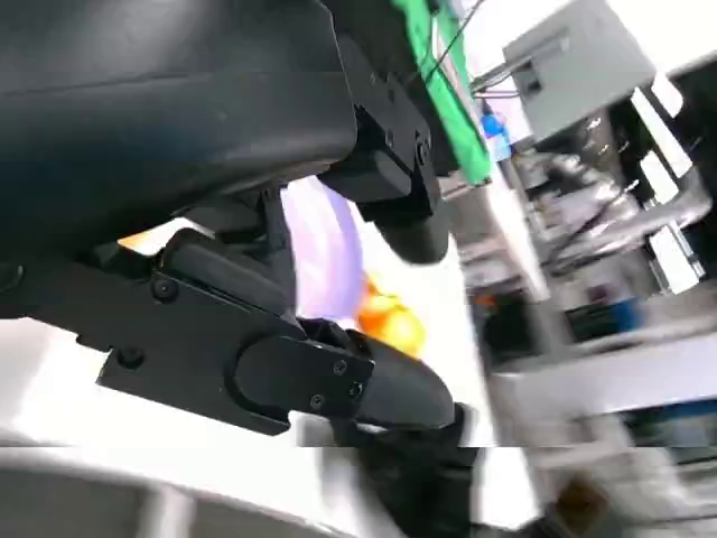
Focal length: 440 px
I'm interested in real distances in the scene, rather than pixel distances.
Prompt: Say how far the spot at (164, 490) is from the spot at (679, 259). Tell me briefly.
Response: Roughly 16.4 ft in a straight line.

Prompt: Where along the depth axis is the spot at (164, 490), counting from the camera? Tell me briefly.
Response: Estimated at 0.7 ft.

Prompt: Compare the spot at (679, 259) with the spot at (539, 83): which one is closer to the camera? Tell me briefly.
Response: The spot at (539, 83), I think.

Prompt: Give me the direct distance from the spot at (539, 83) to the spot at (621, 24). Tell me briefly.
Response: Just about 0.9 ft.

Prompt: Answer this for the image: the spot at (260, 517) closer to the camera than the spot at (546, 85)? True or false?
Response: true

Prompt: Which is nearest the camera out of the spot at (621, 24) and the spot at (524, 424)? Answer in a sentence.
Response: The spot at (621, 24) is closest.

